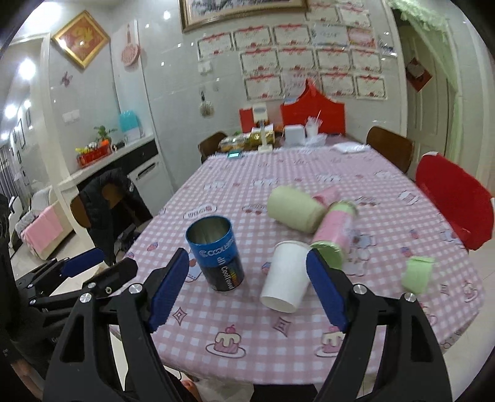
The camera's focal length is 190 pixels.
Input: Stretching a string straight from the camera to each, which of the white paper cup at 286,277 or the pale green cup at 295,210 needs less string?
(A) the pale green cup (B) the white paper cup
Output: (B)
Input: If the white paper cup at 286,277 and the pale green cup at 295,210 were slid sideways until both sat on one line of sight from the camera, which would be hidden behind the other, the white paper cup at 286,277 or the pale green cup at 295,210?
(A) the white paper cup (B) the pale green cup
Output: (B)
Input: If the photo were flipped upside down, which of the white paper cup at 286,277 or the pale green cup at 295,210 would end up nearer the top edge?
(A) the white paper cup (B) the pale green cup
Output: (A)
